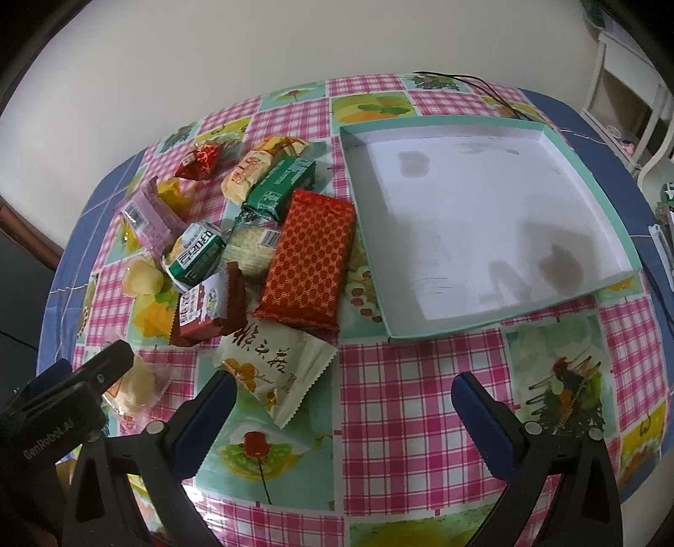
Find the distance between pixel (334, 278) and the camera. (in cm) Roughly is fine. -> 19 centimetres
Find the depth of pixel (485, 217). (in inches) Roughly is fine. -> 8 inches
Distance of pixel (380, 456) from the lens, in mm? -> 147 millimetres
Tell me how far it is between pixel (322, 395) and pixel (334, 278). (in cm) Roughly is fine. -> 9 centimetres
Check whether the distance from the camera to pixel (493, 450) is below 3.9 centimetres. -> no
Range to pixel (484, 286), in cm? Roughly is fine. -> 18 centimetres
